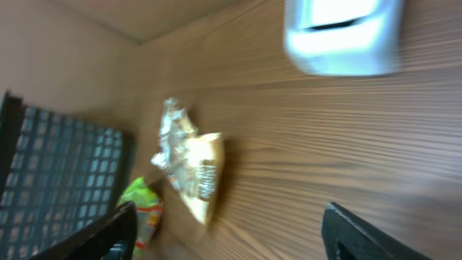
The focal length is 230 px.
Depth-wise, along the approach, the packet @ (x=190, y=157) lies in front of the fingers by 25.6 cm.
The left/right displacement of the packet @ (x=190, y=157) relative to the tool tip is 6.5 cm left.
